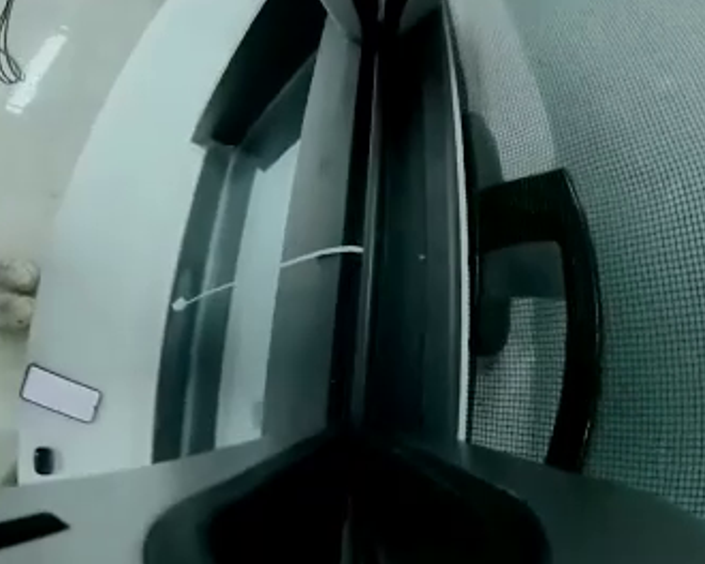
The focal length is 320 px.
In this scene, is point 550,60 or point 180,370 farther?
point 180,370

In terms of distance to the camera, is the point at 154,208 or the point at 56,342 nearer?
the point at 56,342

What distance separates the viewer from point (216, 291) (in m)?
0.718

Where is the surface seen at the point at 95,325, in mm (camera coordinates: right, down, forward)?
(-573, 103, 607)

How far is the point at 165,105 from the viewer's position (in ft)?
2.335

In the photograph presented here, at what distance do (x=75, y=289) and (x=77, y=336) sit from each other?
104 millimetres

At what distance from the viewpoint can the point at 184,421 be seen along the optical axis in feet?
2.159

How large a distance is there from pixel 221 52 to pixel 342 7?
962 mm

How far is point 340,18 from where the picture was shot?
0.454 feet

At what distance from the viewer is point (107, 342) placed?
0.620m

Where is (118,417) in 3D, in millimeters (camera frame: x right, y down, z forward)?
(-525, 310, 608)

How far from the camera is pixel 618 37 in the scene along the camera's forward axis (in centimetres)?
11.9

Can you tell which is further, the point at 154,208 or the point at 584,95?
the point at 154,208

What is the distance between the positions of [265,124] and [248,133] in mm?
72

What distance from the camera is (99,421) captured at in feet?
1.910

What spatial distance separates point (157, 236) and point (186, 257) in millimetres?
92

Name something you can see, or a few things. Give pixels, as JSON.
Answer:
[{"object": "dark loop handle", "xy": [573, 298]}]

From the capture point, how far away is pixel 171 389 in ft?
2.167
